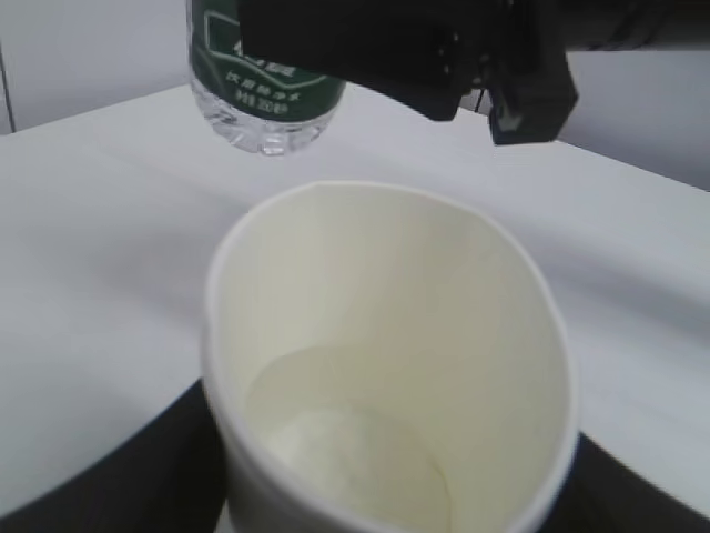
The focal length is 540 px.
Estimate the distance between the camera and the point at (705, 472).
25.5 centimeters
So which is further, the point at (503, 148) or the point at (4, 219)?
the point at (503, 148)
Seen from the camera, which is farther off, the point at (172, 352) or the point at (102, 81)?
the point at (102, 81)
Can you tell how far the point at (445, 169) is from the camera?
48.5 centimeters
